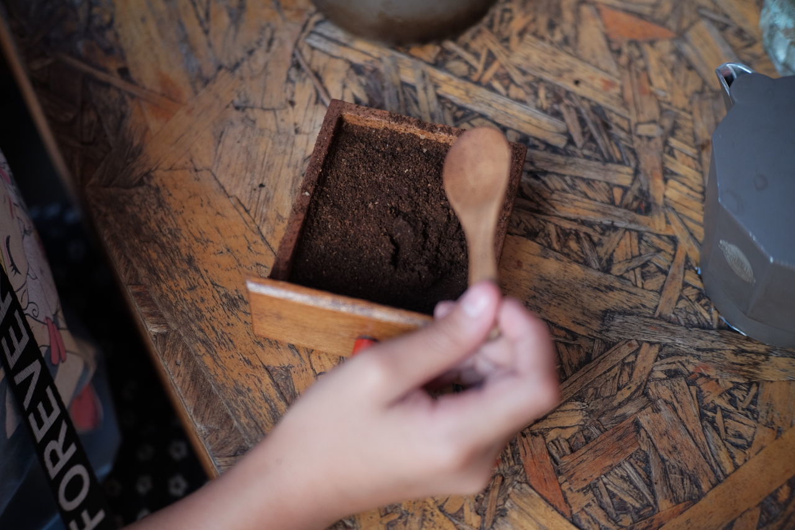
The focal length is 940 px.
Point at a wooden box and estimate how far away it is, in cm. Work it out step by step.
Pixel: (335, 308)
Edge pixels: (290, 342), (423, 124)
Size in pixels = √((423 − 290)² + (342 − 124)²) = 255 px
Real size ≈ 10.4 cm
Depth = focal length × real size / size in pixels = 940 × 10.4 / 255 = 38.3 cm
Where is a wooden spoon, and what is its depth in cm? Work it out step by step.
Pixel: (477, 192)
Edge pixels: (477, 127), (479, 280)
Size in pixels = √((479 − 477)² + (280 − 127)²) = 153 px
Real size ≈ 6.1 cm
Depth = focal length × real size / size in pixels = 940 × 6.1 / 153 = 37.5 cm
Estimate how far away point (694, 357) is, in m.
0.408
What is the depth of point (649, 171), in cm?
45.5
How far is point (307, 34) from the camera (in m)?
0.490
